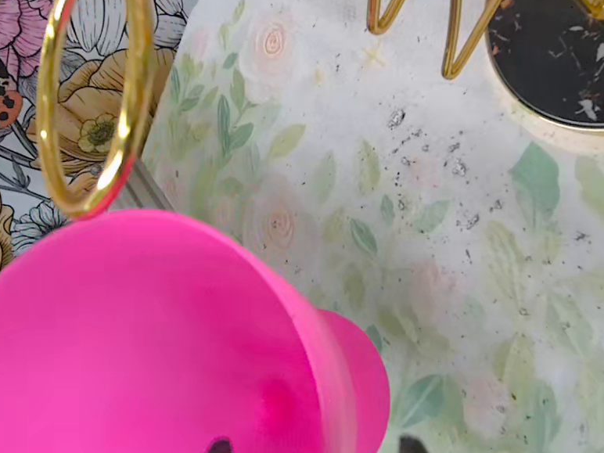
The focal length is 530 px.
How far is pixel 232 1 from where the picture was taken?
585 mm

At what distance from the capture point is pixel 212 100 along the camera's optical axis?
607 millimetres

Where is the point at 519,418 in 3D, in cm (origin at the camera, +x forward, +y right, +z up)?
(34.4, 13.9, -11.2)

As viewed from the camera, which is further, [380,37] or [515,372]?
[380,37]

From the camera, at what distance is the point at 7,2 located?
0.587 m

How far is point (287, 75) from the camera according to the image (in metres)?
0.514

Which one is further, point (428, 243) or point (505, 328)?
point (428, 243)

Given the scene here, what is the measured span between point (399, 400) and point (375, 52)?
0.854 feet

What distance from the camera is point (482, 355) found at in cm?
36.3

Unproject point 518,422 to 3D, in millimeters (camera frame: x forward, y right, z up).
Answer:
(344, 138, -114)

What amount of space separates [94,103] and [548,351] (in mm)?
623

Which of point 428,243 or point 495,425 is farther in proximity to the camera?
point 428,243

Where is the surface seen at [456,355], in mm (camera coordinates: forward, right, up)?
(376, 109, -83)

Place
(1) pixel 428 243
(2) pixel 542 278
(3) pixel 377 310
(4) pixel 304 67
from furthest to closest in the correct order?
(4) pixel 304 67, (3) pixel 377 310, (1) pixel 428 243, (2) pixel 542 278

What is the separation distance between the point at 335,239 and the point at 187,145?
268 mm

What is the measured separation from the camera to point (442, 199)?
0.385m

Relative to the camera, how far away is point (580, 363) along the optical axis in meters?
0.318

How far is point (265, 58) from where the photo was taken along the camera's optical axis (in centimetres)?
53.8

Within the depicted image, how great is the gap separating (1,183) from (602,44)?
27.96 inches

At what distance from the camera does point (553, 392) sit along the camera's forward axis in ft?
1.079

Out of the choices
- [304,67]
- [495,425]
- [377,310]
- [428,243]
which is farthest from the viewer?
[304,67]

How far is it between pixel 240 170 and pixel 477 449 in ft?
1.097

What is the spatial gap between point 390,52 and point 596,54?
168mm
